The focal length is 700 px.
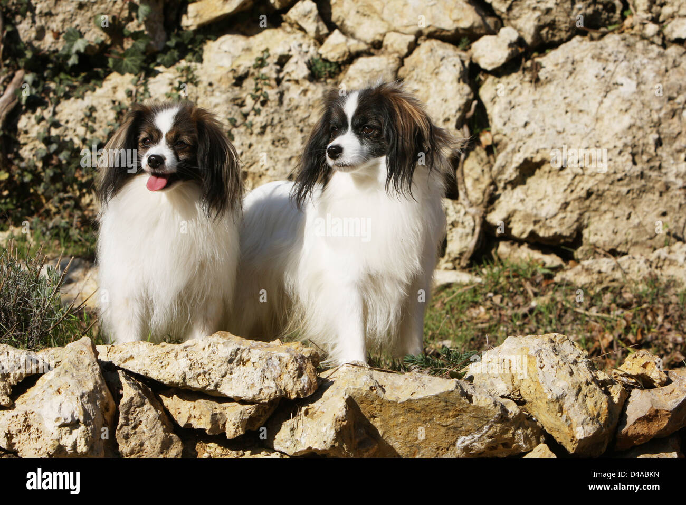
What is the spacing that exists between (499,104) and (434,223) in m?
3.10

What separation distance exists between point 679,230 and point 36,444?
6179mm

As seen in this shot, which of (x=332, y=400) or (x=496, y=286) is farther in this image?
(x=496, y=286)

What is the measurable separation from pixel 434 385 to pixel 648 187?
4.41m

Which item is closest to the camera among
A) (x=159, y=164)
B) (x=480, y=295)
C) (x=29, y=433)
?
(x=29, y=433)

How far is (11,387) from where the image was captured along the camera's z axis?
350cm

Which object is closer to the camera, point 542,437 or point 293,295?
point 542,437

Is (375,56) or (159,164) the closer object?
(159,164)

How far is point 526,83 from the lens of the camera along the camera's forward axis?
716cm

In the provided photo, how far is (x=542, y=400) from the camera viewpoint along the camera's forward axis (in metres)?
3.62

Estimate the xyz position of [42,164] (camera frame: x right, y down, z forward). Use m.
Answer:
(-3.08, -0.90, 7.20)

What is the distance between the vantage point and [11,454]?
338 centimetres

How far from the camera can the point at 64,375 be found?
11.2 ft

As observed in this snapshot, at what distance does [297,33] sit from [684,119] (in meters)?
4.00

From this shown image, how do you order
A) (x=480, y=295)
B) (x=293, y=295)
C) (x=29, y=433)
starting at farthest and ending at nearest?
(x=480, y=295), (x=293, y=295), (x=29, y=433)

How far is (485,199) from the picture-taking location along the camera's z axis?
729 cm

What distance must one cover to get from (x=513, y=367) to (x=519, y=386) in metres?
0.11

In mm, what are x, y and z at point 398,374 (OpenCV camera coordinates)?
(296, 654, 3777)

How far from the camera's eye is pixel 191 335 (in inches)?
182

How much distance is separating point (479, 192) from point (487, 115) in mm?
796

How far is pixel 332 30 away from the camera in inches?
295

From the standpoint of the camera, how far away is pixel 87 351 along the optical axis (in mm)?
3588

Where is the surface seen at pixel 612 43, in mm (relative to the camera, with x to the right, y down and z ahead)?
(2697, -2095, 7035)
